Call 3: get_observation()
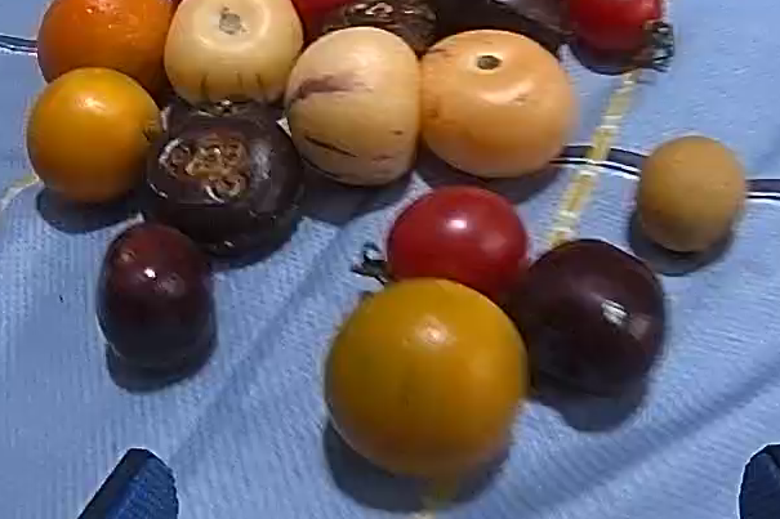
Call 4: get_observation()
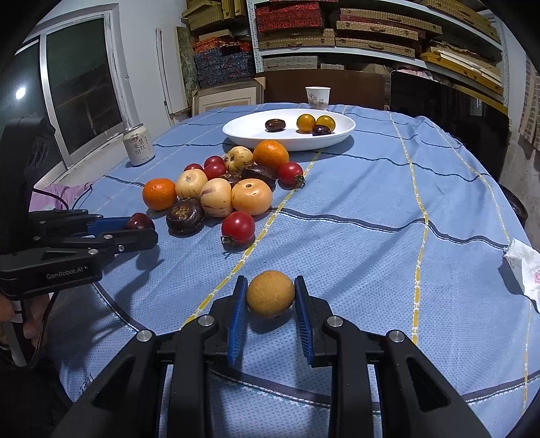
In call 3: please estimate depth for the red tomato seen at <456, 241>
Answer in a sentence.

The red tomato seen at <456, 241> lies at roughly 0.168 meters from the camera.

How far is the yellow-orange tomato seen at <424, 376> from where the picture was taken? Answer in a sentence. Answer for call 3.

The yellow-orange tomato seen at <424, 376> lies at roughly 0.136 meters from the camera.

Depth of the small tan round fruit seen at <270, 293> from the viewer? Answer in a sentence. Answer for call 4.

The small tan round fruit seen at <270, 293> sits 0.107 meters from the camera.

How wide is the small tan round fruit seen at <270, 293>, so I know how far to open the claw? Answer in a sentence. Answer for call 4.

The width of the small tan round fruit seen at <270, 293> is 0.026 meters.

